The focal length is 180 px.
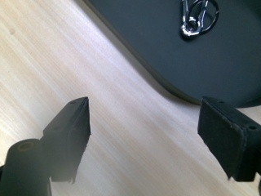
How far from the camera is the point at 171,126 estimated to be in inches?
6.41

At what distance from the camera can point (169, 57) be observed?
0.166m

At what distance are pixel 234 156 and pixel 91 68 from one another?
13.8 centimetres

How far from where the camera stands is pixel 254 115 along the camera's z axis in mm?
159

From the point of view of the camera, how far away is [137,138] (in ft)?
0.537

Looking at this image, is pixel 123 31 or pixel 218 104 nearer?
pixel 218 104

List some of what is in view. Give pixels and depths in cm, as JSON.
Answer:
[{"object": "clip", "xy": [197, 15], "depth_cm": 16.7}, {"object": "tray", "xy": [250, 61], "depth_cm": 16.2}]

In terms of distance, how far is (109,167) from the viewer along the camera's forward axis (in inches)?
6.42

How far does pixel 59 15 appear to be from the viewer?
177mm

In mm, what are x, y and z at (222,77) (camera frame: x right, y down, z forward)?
(84, -18, 162)

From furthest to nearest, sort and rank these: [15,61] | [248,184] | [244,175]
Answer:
1. [15,61]
2. [248,184]
3. [244,175]

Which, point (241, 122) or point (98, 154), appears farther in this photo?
point (98, 154)

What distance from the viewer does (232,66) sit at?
6.40 inches

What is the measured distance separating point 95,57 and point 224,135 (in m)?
0.132

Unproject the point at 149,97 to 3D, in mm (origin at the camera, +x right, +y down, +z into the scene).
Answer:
(18, 0, 166)

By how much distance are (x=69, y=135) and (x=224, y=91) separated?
0.144m

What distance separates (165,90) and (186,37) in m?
0.053

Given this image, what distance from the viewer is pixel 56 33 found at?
6.92 inches
